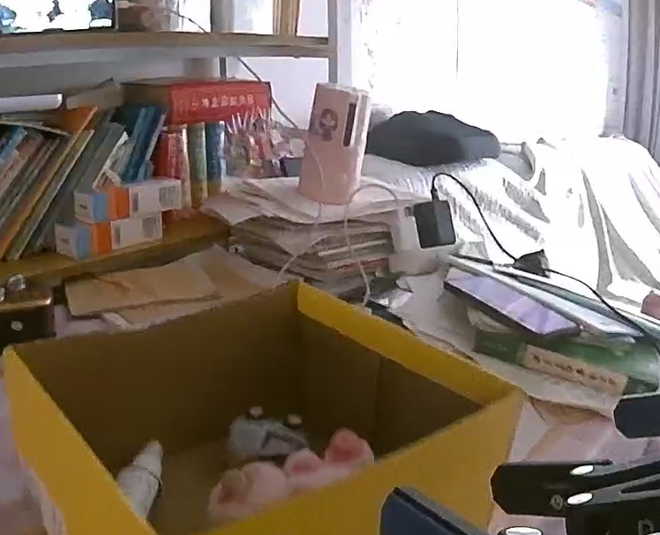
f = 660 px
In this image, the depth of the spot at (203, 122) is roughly 100.9 centimetres.
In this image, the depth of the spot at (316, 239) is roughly 86.5 centimetres.
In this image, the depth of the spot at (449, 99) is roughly 195.3 centimetres.
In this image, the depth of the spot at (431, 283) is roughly 85.2 centimetres.
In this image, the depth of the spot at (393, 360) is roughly 45.3 centimetres.
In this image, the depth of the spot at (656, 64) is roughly 339.5 centimetres.
